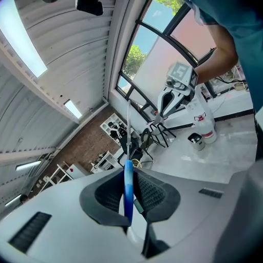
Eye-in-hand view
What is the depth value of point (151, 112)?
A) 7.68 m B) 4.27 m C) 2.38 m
B
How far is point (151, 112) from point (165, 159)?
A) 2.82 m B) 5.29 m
A
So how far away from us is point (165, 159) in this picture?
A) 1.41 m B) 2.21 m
B
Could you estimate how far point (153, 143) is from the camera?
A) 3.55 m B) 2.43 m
A
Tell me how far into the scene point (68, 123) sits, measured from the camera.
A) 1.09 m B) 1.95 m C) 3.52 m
C
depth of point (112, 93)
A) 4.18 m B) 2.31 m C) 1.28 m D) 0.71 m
A
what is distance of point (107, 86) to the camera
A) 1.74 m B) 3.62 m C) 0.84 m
B
